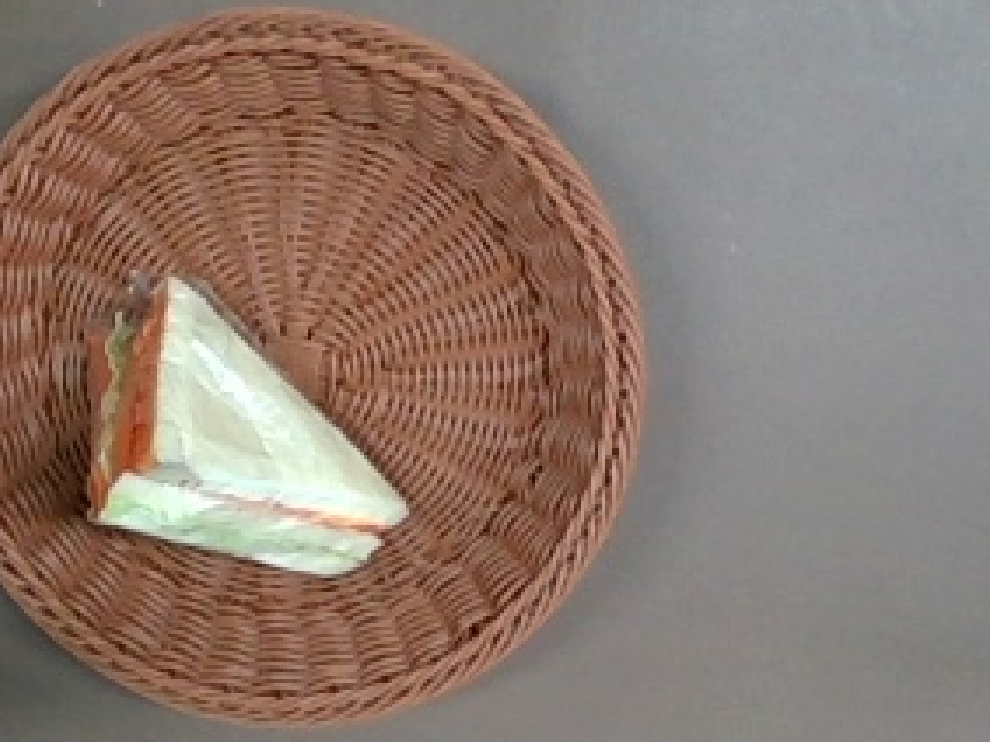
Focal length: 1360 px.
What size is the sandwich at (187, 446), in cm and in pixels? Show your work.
True size ≈ 12.8 cm
Opposite edges: (94, 353), (312, 571)
Apparent size = √((312 − 94)² + (571 − 353)²) = 308 px
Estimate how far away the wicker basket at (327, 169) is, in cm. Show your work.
True size ≈ 29.1 cm
Opposite edges: (285, 12), (285, 722)
Apparent size = 722 − 12 = 710 px
Depth = focal length × true size ÷ apparent size = 1360 × 29.1 ÷ 710 = 55.7 cm
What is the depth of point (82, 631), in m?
0.574
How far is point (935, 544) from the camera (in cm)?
63.0
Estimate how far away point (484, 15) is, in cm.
57.7
